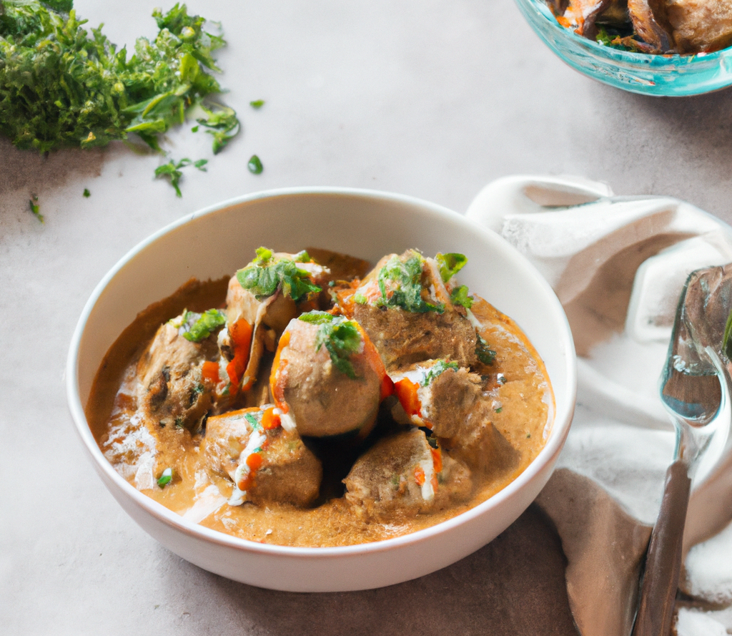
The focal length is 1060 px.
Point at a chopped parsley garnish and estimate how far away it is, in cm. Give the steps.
Pixel: (277, 276)
Edges: (236, 272), (322, 290)
Size in the image = sqrt((322 - 236)^2 + (290 - 272)^2) = 88 px
Actual size ≈ 3.1 cm
Depth = focal length * actual size / size in the image = 1060 * 3.1 / 88 = 37.3 cm
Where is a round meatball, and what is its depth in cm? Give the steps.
Pixel: (327, 377)
Edges: (309, 312), (343, 433)
Size in the image = sqrt((343 - 309)^2 + (433 - 312)^2) = 126 px
Actual size ≈ 4.0 cm
Depth = focal length * actual size / size in the image = 1060 * 4.0 / 126 = 33.7 cm
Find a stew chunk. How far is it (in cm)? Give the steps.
Pixel: (415, 310)
Edges: (369, 273), (474, 360)
Size in the image = sqrt((474 - 369)^2 + (360 - 273)^2) = 136 px
Actual size ≈ 4.8 cm
Depth = focal length * actual size / size in the image = 1060 * 4.8 / 136 = 37.4 cm
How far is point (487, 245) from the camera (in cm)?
40.5
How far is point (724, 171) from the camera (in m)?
0.512
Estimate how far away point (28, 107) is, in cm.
52.0
